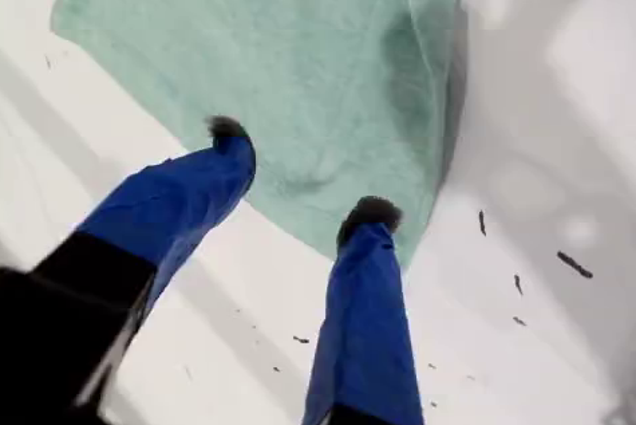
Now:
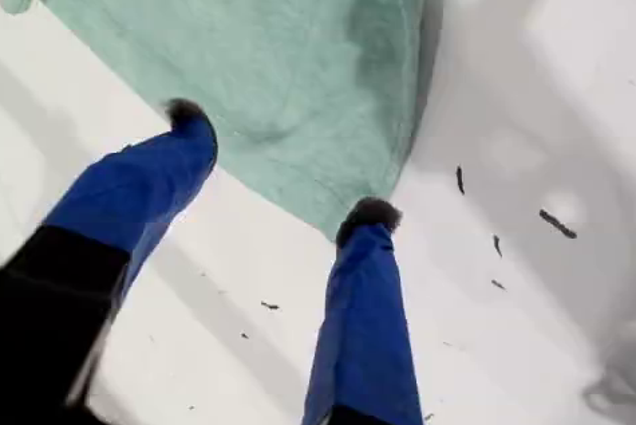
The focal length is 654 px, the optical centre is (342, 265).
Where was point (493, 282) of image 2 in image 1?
[514, 318]
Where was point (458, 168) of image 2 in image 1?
[480, 212]
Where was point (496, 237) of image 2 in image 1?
[516, 277]
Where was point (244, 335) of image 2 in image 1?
[276, 369]
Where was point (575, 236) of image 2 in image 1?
[591, 276]
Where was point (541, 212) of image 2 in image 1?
[559, 253]
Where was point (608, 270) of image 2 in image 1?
[625, 303]
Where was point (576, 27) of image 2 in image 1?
[589, 78]
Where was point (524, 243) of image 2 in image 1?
[544, 277]
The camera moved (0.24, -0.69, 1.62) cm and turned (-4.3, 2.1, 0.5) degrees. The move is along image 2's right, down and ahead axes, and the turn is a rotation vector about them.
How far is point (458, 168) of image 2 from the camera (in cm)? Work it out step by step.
Match in image 1: (480, 212)
Lens distortion: small
With the camera's turn undone = (480, 212) rotated by (4.3, -2.1, -0.5) degrees = (456, 162)
Parallax in y = 162 - 168 = -6 px, too small to triangulate
Depth ≈ 23.9 cm
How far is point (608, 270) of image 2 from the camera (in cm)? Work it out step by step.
Match in image 1: (625, 303)
Lens distortion: small
With the camera's turn undone = (625, 303) rotated by (4.3, -2.1, -0.5) degrees = (597, 251)
Parallax in y = 251 - 270 = -19 px
Pixels from centre = 251 - 265 = -14 px
Depth = (focal length * move down - pixels from centre * move ahead) / parallax = (654 * (-0.69) - (-14) * 1.62) / (-19) = (-451.26 - (-22.68)) / (-19) = -428.58 / (-19) = 22.6 cm
